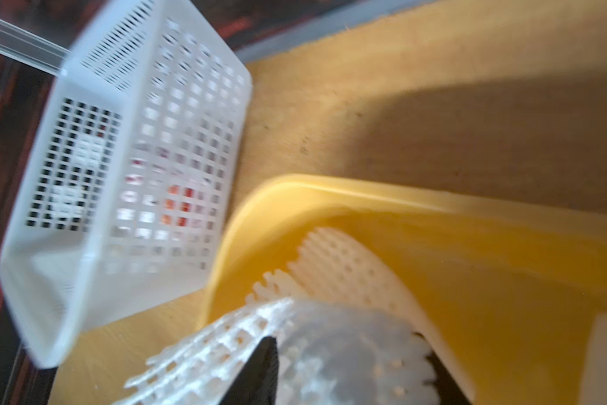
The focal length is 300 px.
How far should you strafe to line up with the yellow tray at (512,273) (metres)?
0.076 metres to the right
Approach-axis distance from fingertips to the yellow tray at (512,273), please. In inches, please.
1.4 inches
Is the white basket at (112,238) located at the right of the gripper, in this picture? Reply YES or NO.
NO
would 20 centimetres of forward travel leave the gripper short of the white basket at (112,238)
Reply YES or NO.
NO
